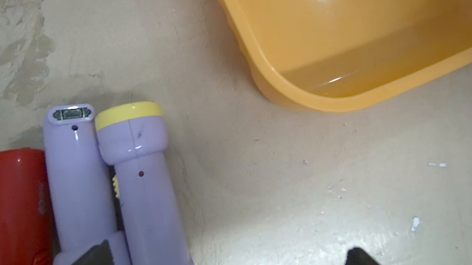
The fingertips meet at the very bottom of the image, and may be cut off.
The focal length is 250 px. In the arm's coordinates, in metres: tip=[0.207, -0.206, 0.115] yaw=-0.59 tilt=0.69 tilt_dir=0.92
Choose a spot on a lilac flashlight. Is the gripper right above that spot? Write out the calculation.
Lilac flashlight: pixel (133, 138)
Spot straight below the gripper: (225, 221)
Error right in the image ≈ -0.059 m
Error up in the image ≈ 0.053 m
Image right, in the arm's axes = (cos(yaw), sin(yaw)) = (cos(-0.59), sin(-0.59)) = (0.831, -0.556)
Image up, in the arm's axes = (-sin(yaw), cos(yaw)) = (0.556, 0.831)
Move = error right × image right + error up × image up = -0.059 × (0.831, -0.556) + 0.053 × (0.556, 0.831) = (-0.020, 0.077) m
Goal = tip + move = (0.207, -0.206) + (-0.020, 0.077) = (0.187, -0.129) m
Length of the move = √((-0.020)² + 0.077²) = 0.080 m
Lined up (within 0.02 m)? 0.080 ≥ 0.02, so no
